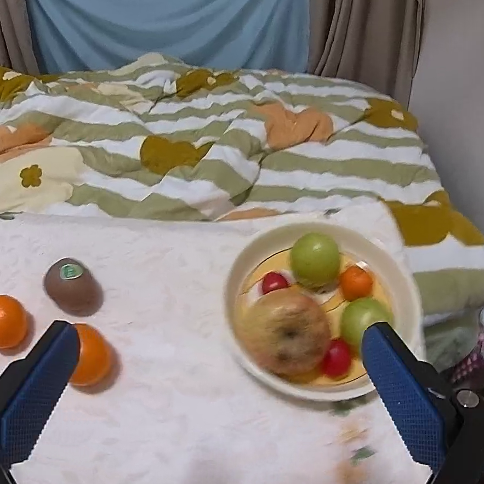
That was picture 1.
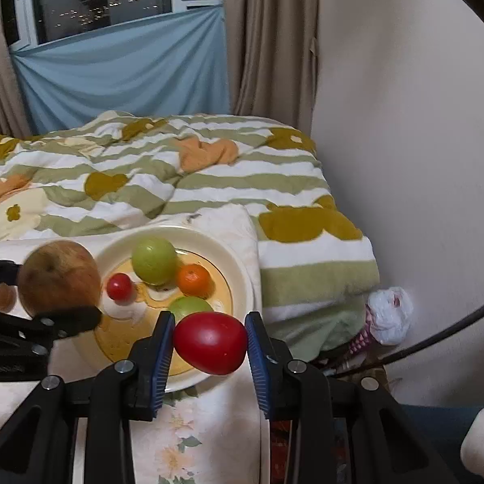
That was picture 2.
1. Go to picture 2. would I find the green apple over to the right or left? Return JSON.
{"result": "left"}
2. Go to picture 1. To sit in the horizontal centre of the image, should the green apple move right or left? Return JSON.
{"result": "left"}
